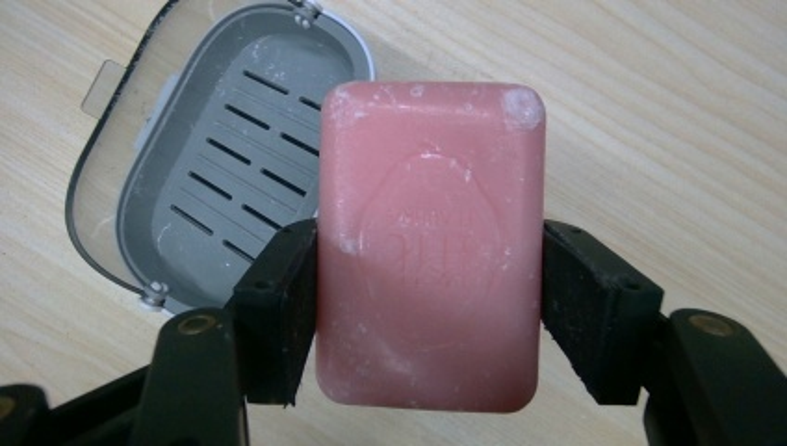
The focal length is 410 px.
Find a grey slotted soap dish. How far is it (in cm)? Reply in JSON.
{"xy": [219, 184], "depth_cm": 16.9}
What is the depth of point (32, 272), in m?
0.20
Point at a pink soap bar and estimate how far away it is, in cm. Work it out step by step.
Location: (429, 220)
Endpoints: (425, 407), (434, 84)
Size in pixels = sqrt((434 - 425)**2 + (407 - 84)**2) = 323 px
Real size ~ 6.5 cm
Distance = focal length * real size / size in pixels = 410 * 6.5 / 323 = 8.3 cm
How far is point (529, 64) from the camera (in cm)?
20.0
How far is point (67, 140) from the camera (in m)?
0.20
